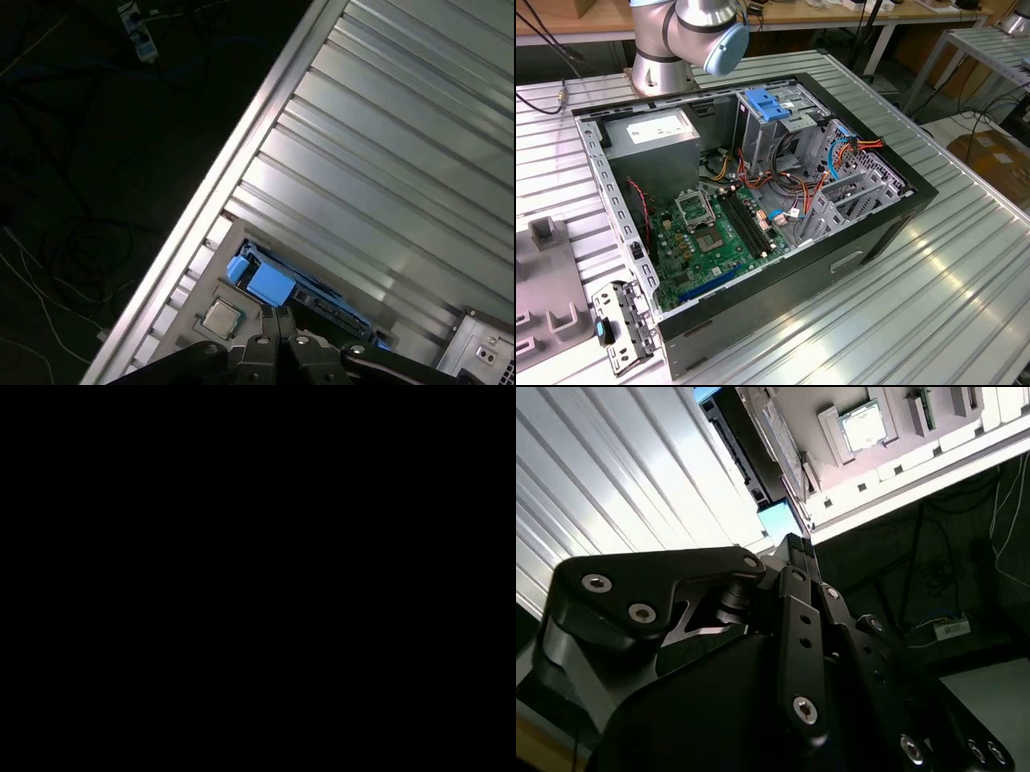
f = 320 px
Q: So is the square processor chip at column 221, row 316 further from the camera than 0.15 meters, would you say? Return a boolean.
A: True
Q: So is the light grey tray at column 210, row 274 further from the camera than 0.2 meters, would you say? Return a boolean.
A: True
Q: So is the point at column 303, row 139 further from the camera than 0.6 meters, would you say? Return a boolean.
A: False
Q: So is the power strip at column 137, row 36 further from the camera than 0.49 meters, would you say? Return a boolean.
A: True
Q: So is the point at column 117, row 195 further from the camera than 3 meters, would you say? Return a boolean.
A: False
